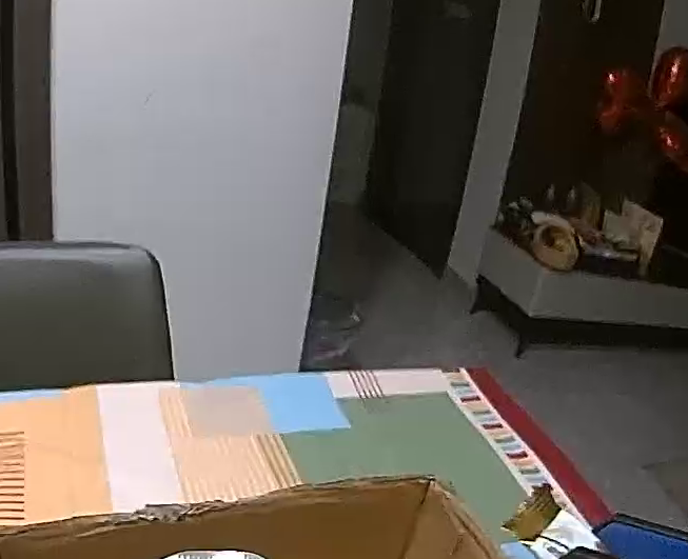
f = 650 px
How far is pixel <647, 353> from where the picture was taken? Approximately 2.90 m.
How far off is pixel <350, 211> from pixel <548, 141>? Just about 1.44 m.
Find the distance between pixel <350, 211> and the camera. Somewhere near 3.75 m.
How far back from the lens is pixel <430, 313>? About 2.68 m.
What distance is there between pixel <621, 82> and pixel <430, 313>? Just about 1.29 m.
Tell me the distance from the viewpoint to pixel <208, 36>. Roughly 1.23 m from the viewpoint.
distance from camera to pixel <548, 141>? Roughly 2.57 m from the viewpoint.
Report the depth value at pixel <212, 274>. That's 1.46 m.
